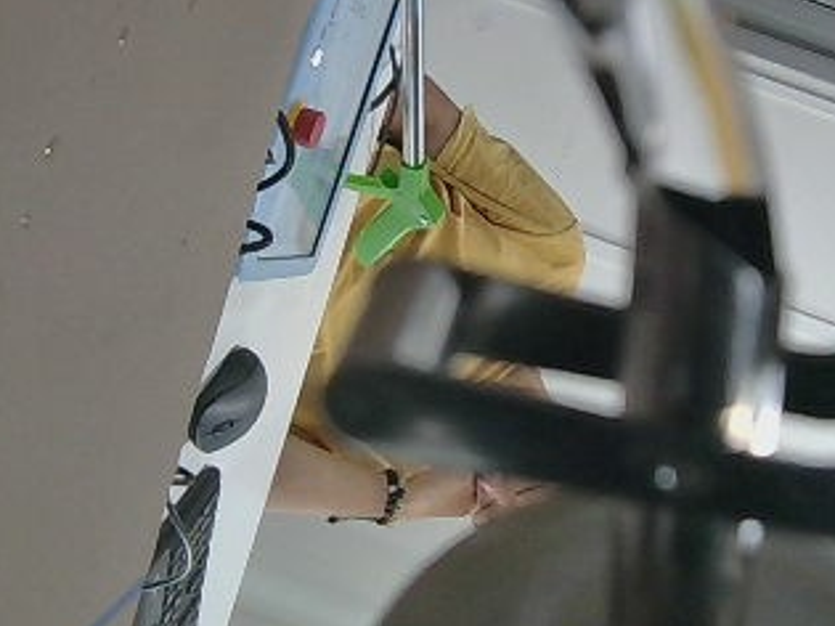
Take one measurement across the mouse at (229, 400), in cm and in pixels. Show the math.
Physical size ≈ 9.2 cm
Edge pixels: (204, 451), (253, 354)
Size in the image = sqrt((253 - 204)^2 + (451 - 354)^2) = 109 px
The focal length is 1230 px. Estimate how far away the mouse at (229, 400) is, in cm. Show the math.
Distance = focal length * physical size / size in the image = 1230 * 9.2 / 109 = 103.8 cm
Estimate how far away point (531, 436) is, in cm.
15.0
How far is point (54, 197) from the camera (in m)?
0.410
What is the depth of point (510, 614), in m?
0.166
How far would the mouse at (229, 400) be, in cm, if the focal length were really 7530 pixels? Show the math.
Distance = focal length * physical size / size in the image = 7530 * 9.2 / 109 = 635.6 cm
